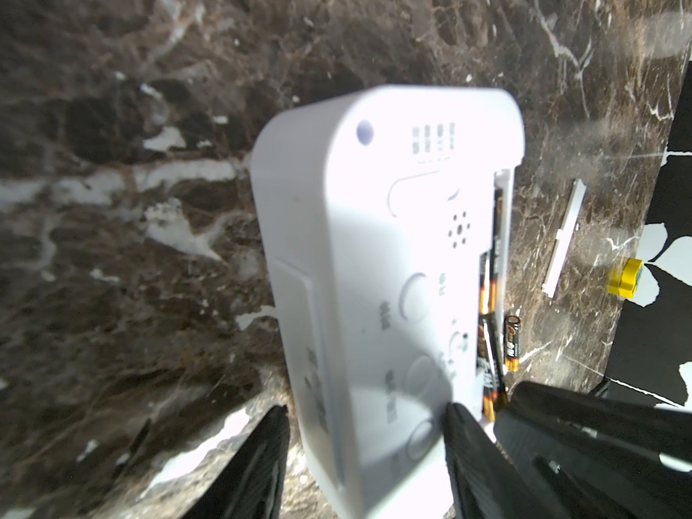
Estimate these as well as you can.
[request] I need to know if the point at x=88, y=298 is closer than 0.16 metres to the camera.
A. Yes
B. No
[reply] A
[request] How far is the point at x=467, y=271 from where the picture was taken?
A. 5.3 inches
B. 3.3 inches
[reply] B
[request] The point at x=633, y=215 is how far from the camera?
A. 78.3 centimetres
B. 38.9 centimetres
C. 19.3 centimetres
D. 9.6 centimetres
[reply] B
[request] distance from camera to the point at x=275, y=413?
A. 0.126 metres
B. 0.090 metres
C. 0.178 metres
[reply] B
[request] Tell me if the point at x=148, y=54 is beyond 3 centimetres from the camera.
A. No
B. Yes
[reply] B
